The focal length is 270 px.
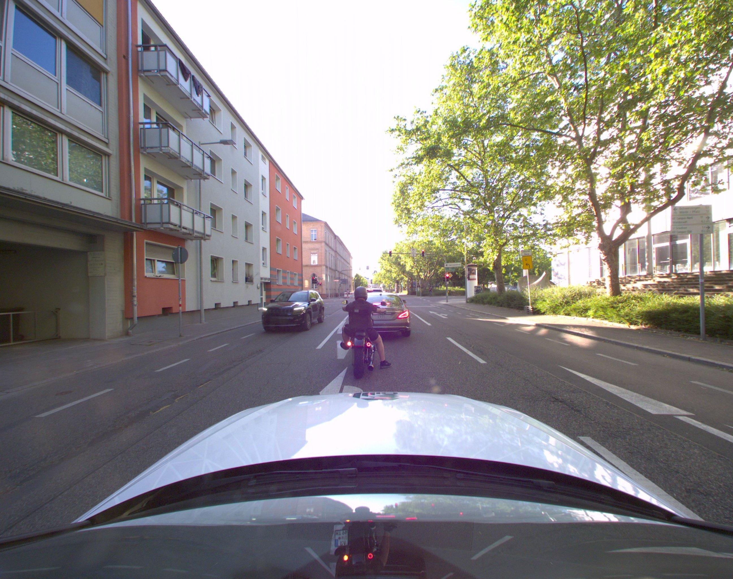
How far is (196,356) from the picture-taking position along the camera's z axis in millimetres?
6862

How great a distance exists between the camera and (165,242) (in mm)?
11170

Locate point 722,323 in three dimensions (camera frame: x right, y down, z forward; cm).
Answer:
(895, 91, 699)

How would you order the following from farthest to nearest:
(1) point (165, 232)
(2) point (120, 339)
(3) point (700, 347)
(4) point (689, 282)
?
(4) point (689, 282), (1) point (165, 232), (2) point (120, 339), (3) point (700, 347)

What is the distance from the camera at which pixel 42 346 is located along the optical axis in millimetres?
7792

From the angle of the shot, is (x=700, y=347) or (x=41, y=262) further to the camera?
(x=41, y=262)

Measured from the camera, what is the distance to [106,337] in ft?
29.1

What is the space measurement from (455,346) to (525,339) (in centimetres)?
258

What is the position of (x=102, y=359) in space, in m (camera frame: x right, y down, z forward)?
(-6.65, 1.75, 6.78)

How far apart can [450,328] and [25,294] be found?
14595 millimetres

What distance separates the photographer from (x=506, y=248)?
72.8 feet

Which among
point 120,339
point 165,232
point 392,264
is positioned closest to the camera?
point 120,339

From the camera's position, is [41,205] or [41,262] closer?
[41,205]

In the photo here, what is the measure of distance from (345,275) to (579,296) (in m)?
65.3

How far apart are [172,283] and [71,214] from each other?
15.3ft

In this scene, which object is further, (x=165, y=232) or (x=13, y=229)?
(x=165, y=232)

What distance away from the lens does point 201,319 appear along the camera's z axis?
13054mm

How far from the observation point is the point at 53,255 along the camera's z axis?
357 inches

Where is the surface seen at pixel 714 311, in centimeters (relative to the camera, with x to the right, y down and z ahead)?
(941, 63, 753)

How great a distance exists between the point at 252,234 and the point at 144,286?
9.76 metres

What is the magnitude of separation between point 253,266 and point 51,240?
1136 centimetres

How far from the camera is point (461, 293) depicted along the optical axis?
51.4 meters

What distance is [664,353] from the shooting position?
6383mm
